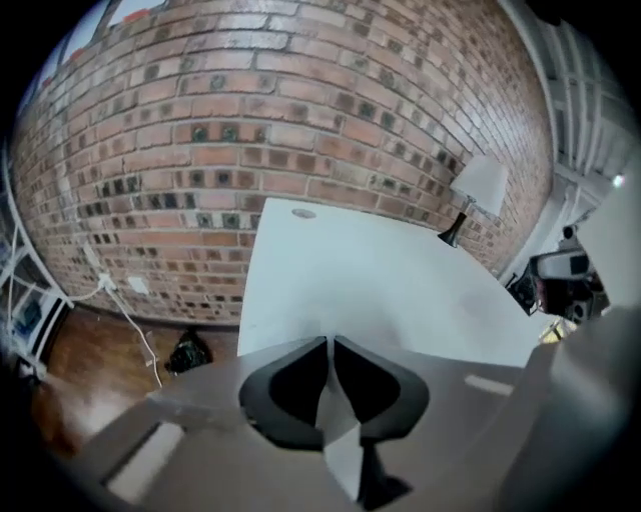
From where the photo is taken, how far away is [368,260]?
252 millimetres

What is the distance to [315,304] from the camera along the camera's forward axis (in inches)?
6.12

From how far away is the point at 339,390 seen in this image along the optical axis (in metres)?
0.100

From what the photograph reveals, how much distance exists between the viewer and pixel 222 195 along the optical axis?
0.345 metres

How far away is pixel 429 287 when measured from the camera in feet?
0.775

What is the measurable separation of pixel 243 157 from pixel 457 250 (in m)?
0.775

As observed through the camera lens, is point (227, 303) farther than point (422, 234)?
Yes

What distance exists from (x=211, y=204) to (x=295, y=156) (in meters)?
0.266

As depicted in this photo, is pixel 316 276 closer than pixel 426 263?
Yes

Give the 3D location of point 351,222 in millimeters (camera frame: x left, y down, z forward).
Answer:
(-63, -100, 374)

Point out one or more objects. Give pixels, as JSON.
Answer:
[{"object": "brick wall", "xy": [249, 120]}]

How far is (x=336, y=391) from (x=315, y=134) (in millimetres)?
475

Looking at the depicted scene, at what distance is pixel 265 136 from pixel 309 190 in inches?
7.14

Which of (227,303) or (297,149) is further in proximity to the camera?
(227,303)

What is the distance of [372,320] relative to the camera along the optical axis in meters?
0.157

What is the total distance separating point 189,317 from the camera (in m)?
0.602

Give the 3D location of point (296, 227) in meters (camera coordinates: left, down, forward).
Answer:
(0.055, -0.065, 0.280)

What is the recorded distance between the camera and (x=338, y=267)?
216 millimetres
